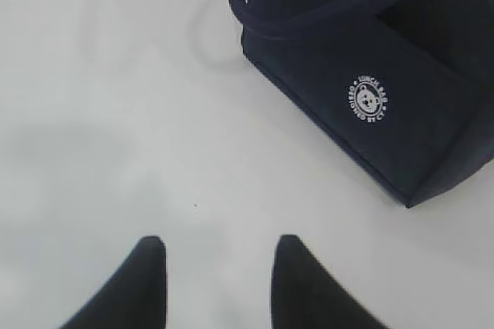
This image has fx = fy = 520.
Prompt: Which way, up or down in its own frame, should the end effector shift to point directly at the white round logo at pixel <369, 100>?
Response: down

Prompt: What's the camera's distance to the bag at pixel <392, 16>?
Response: ~32.0 centimeters

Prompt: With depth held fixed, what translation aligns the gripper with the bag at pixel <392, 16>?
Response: right 10.8 centimeters; up 3.0 centimeters

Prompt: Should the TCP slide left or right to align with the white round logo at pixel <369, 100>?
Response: right

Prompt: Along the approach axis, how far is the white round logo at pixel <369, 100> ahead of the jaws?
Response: ~25.5 centimeters

